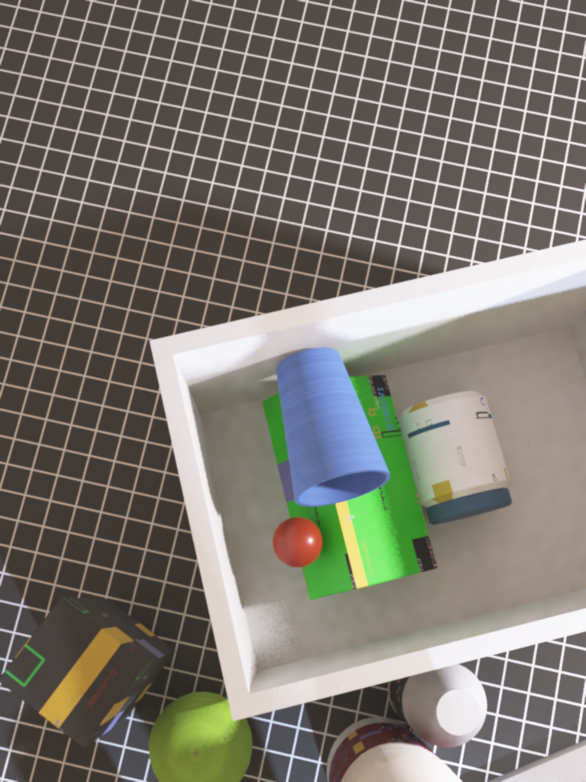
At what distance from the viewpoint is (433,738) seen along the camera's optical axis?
2.313ft

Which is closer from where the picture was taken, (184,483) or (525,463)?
(184,483)

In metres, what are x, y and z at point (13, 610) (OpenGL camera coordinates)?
(-0.245, -0.192, -0.853)

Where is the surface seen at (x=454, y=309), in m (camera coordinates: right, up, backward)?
(0.123, 0.062, -0.743)

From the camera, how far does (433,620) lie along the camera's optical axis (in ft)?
2.790

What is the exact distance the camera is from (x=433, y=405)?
81.3 centimetres

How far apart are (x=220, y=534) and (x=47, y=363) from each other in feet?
0.888

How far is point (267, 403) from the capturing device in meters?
0.827

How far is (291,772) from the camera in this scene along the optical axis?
826 mm

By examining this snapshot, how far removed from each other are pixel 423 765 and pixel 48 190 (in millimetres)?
626

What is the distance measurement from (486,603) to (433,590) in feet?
0.155

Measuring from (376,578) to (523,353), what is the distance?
271 millimetres

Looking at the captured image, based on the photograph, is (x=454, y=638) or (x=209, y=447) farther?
(x=209, y=447)

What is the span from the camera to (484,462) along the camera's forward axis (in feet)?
2.639

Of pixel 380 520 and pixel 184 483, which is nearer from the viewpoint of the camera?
pixel 184 483

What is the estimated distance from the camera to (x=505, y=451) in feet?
2.896

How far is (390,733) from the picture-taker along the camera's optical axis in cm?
73.0

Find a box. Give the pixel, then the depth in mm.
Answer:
(86, 667), 666 mm

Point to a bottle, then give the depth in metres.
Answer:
[440, 705], 0.667 metres
